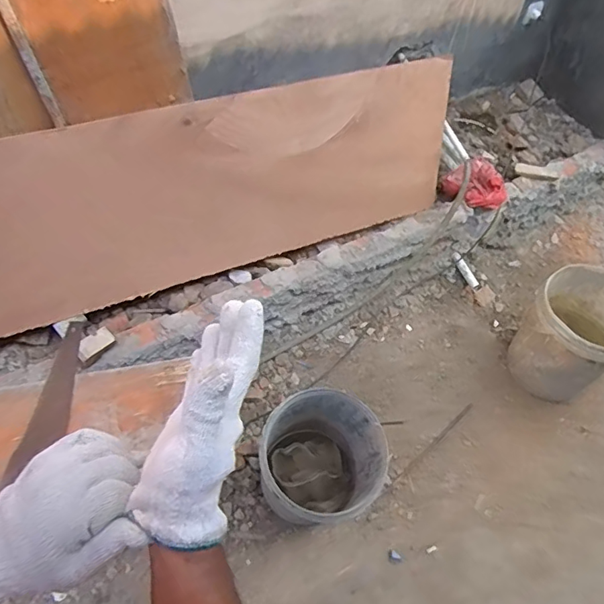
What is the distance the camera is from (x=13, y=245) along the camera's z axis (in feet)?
4.608

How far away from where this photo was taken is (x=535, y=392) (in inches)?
71.01

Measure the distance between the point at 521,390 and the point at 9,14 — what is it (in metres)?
1.840

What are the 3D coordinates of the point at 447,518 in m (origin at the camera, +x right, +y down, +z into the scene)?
(0.444, 0.661, 1.556)

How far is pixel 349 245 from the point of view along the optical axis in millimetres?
1812

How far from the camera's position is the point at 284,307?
1.733m

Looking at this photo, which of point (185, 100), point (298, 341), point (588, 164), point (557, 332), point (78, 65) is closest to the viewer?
point (78, 65)

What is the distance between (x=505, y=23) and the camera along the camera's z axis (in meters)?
2.099

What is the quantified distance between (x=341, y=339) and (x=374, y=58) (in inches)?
40.43

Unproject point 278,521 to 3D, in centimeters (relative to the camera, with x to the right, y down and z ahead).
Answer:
(-7.0, 66.1, 153.3)

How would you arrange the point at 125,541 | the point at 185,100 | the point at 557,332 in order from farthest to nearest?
the point at 557,332 → the point at 185,100 → the point at 125,541

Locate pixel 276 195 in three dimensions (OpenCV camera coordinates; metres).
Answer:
(-0.079, -0.333, 1.595)

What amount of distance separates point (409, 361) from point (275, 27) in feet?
3.905

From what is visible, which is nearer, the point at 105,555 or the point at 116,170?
the point at 105,555

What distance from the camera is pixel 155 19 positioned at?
3.765ft

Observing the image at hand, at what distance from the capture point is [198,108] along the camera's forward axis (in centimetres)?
133.6

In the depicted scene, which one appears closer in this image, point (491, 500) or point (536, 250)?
point (491, 500)

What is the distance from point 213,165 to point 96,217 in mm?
364

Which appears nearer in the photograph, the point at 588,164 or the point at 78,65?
the point at 78,65

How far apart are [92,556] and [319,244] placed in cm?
149.4

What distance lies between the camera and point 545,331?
159.9 cm

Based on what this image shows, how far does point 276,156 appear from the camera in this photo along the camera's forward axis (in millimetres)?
1508

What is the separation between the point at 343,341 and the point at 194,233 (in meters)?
0.647
